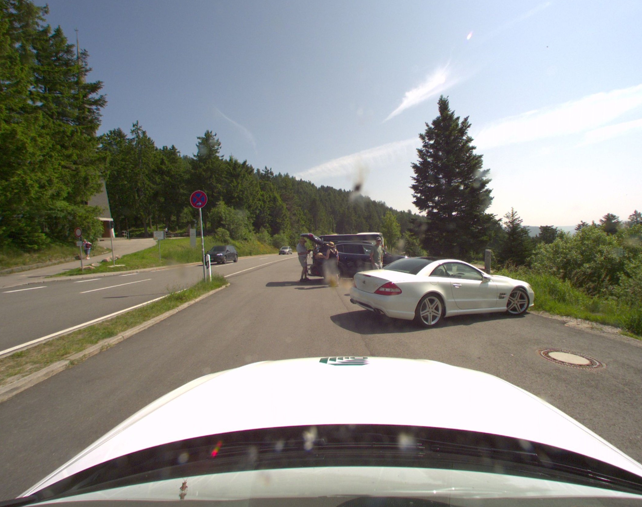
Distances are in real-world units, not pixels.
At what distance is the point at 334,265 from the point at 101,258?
25053 millimetres

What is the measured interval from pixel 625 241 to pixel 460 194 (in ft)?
31.5

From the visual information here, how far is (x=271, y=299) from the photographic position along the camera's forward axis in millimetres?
8384

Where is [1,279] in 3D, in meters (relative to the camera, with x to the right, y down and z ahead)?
(-18.44, 1.46, 18.49)

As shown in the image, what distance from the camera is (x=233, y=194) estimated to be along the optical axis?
5766 cm

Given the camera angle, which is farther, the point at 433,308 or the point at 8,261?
the point at 8,261

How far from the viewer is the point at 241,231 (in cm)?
5459

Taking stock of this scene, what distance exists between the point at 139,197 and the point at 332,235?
124ft

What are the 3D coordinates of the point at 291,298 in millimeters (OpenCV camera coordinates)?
(-803, 1253, 8510)

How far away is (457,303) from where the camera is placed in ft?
19.0

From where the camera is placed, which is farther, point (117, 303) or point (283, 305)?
point (117, 303)

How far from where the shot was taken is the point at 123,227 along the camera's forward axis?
2721 inches

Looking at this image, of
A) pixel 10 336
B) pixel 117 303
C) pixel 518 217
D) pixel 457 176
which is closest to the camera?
pixel 10 336

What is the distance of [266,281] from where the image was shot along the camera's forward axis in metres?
12.3

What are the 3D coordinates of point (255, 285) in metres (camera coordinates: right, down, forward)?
(-2.41, 1.17, 11.32)

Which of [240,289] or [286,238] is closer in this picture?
[240,289]

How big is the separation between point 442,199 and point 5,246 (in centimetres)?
2963

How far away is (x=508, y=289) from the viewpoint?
6.33 metres

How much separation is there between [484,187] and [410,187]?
18.1 ft

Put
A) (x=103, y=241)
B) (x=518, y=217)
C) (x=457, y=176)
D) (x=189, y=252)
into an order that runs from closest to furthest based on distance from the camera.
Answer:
1. (x=457, y=176)
2. (x=518, y=217)
3. (x=189, y=252)
4. (x=103, y=241)

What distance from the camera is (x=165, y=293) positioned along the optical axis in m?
9.76

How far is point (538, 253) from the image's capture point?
78.7ft

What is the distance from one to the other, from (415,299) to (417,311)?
0.21 meters
